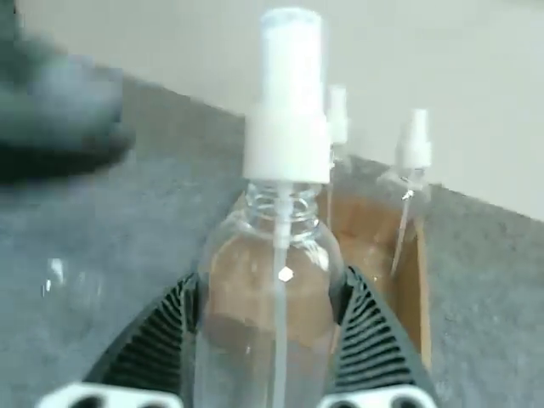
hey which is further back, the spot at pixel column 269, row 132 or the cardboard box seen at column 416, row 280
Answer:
The cardboard box seen at column 416, row 280.
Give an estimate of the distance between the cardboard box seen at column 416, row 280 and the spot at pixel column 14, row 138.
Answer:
10.2 inches.
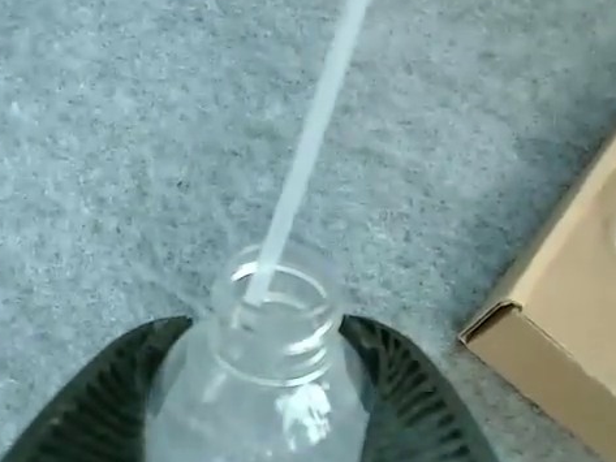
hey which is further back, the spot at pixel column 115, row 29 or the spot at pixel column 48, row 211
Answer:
The spot at pixel column 115, row 29.
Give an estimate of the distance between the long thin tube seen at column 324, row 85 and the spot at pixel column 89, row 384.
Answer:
7.1 inches.
